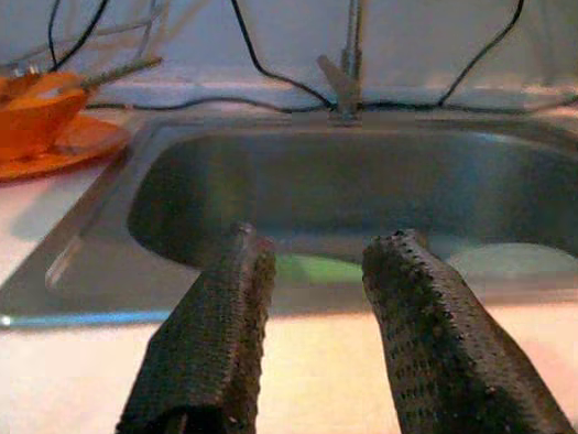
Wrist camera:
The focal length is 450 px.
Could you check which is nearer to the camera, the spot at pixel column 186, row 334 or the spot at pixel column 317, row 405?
spot at pixel column 186, row 334
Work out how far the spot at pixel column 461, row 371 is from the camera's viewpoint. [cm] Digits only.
6.2
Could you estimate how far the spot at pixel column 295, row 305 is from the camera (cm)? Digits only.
20.3
